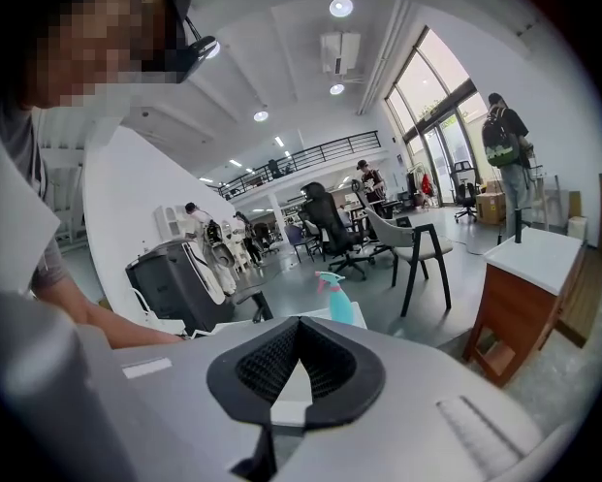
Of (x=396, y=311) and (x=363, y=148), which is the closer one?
(x=396, y=311)

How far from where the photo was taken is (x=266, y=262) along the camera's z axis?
408.1cm

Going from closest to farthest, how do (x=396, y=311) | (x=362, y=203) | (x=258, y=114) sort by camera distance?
(x=396, y=311)
(x=362, y=203)
(x=258, y=114)

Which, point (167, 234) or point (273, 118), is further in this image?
point (273, 118)

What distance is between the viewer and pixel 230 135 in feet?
17.717

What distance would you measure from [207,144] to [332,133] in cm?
562.5

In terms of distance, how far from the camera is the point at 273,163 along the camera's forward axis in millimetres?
6049

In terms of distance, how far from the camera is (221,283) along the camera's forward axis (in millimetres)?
2301

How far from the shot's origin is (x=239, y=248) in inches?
157.83

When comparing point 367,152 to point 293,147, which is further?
point 293,147

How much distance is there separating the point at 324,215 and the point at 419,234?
100.9 cm

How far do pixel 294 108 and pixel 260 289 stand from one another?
23.624 feet

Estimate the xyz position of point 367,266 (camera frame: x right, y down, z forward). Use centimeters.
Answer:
(89.3, 33.6, 183.6)

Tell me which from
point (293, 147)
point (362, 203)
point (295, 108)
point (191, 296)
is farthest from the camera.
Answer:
point (293, 147)

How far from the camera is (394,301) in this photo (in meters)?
1.055

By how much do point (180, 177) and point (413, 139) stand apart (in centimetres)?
691.3

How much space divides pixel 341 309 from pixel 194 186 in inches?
163.43

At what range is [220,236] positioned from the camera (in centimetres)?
222.8

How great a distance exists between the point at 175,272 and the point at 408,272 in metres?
2.302

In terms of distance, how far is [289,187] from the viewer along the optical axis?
634.7 cm

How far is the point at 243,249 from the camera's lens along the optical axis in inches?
165.01

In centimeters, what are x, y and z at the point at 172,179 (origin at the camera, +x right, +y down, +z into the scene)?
(-273.4, -130.8, 238.1)

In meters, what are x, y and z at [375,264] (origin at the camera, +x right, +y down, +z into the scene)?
(0.993, 0.308, 1.808)
